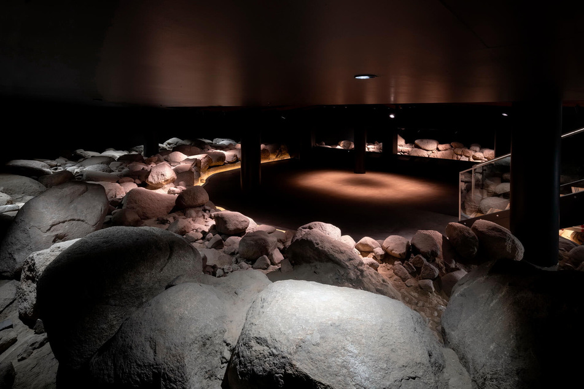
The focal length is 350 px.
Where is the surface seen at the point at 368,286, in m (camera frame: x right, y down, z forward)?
(0.78, 0.94, 3.62)

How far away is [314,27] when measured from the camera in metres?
1.51

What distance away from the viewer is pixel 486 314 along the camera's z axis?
2145 millimetres

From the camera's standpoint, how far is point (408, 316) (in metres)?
2.04

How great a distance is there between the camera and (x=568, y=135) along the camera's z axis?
5812 mm

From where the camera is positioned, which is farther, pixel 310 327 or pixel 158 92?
pixel 158 92

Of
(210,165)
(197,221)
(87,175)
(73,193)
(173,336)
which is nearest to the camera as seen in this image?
(173,336)

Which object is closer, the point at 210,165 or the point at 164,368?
the point at 164,368

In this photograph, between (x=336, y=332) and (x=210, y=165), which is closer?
(x=336, y=332)

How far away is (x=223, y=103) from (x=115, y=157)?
603 cm

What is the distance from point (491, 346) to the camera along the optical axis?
1930 mm

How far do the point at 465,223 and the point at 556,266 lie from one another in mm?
1877

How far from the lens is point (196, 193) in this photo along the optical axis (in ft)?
23.2

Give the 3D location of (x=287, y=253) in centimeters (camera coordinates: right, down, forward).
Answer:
(-5, 72, 433)

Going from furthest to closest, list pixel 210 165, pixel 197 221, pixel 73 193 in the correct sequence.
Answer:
pixel 210 165 → pixel 197 221 → pixel 73 193

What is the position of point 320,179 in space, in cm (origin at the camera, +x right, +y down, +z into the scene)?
(98, -51, 1206)

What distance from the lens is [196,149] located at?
1336cm

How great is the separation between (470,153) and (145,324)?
47.8 feet

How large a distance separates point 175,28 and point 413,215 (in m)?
7.16

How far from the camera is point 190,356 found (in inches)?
78.5

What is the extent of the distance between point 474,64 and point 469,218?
5.48 m

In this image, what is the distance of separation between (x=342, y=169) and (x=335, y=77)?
37.5 ft

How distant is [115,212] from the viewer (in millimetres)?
5840
